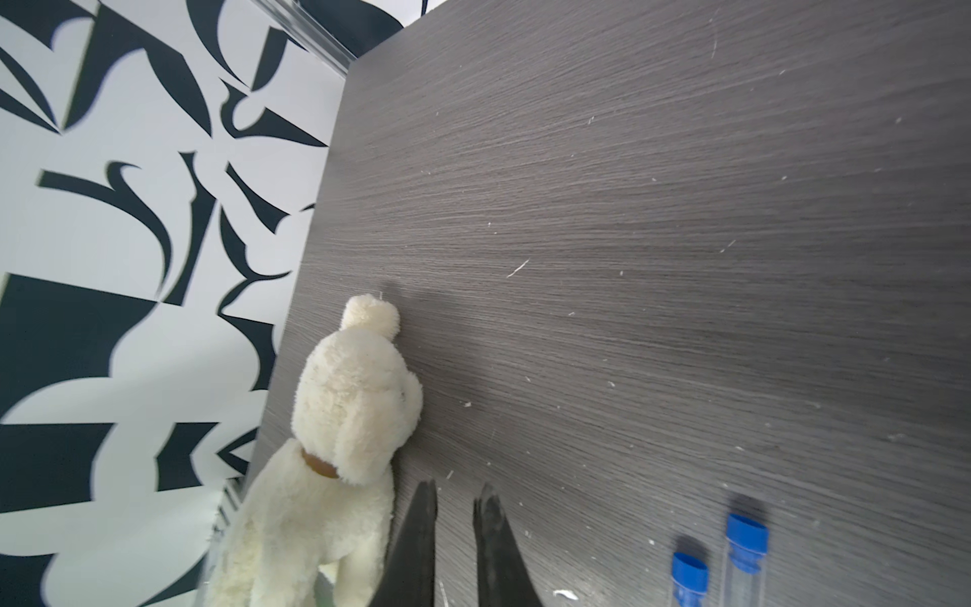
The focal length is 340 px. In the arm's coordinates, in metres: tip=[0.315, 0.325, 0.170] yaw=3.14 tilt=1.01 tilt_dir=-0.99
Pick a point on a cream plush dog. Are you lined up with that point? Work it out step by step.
Cream plush dog: at (315, 511)
Going straight down, the gripper lands at: (470, 500)
Offset right in the picture: about -0.213 m
Offset up in the picture: about -0.039 m
Picture right, in the arm's axes = (cos(yaw), sin(yaw)) = (cos(3.14), sin(3.14)) = (-1.000, 0.002)
Picture up, in the arm's axes = (-sin(yaw), cos(yaw)) = (-0.002, -1.000)
Move = offset right * picture right + offset up * picture up = -0.213 * (-1.000, 0.002) + (-0.039) * (-0.002, -1.000) = (0.213, 0.039) m
Target = tip + move = (0.315, 0.325) + (0.213, 0.039) = (0.528, 0.364) m
Length of the move = sqrt(0.213^2 + 0.039^2) = 0.217 m
Lined up (within 0.02 m)? 0.217 >= 0.02, so no
